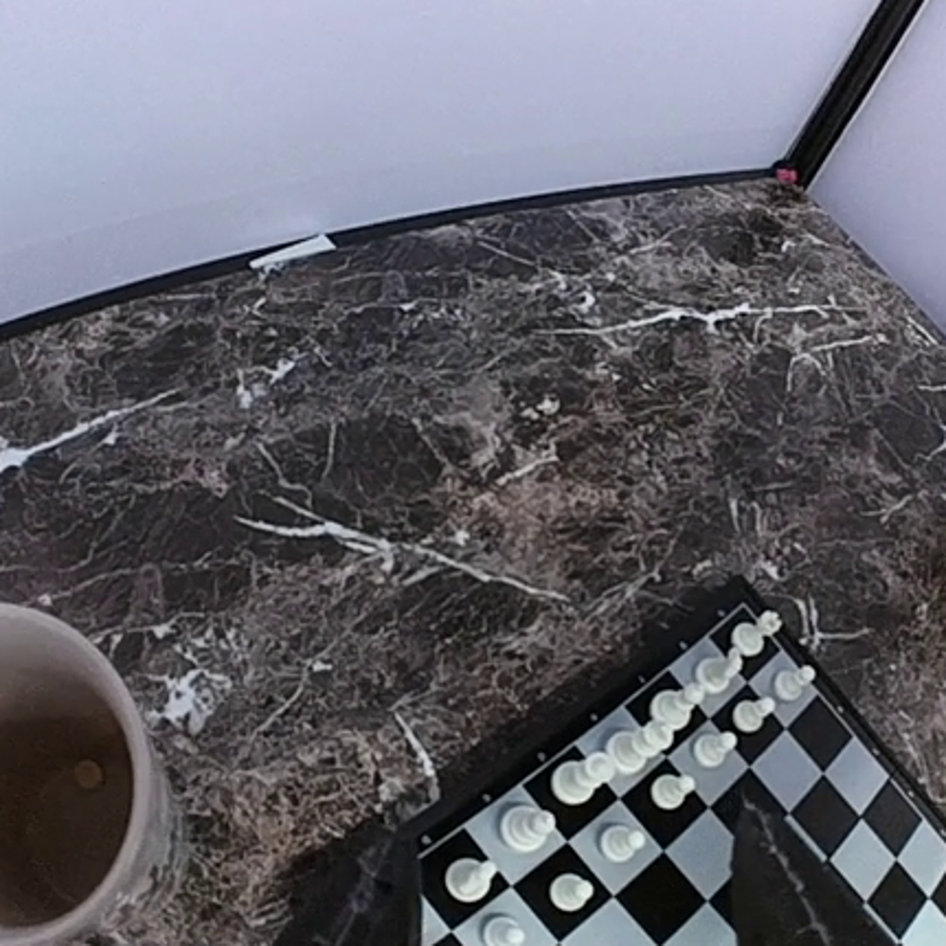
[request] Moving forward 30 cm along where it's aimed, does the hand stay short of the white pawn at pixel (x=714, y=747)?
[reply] no
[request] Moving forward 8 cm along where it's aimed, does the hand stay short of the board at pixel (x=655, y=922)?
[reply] yes
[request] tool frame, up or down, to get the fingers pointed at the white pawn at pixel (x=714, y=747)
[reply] down
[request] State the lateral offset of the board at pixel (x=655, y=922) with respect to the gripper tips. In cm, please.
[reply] right by 3.7 cm
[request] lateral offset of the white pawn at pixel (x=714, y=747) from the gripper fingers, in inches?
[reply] right by 2.6 in
